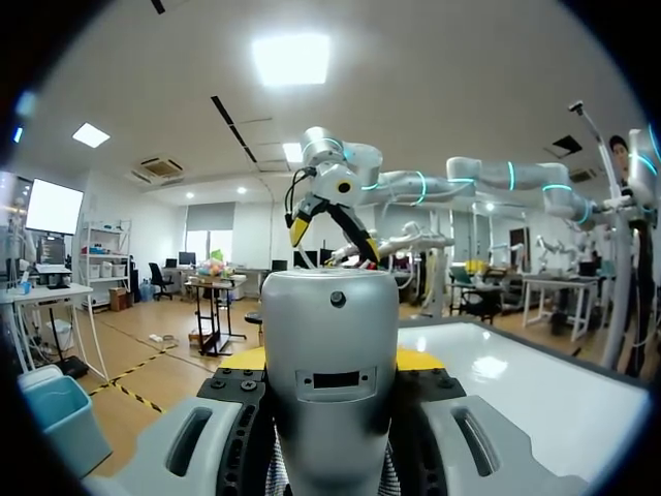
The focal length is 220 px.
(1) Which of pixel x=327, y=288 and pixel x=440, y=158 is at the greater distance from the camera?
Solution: pixel x=440, y=158
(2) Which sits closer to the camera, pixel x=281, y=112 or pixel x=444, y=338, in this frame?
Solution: pixel x=444, y=338
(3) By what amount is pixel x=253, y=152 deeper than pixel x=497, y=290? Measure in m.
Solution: 1.16 metres
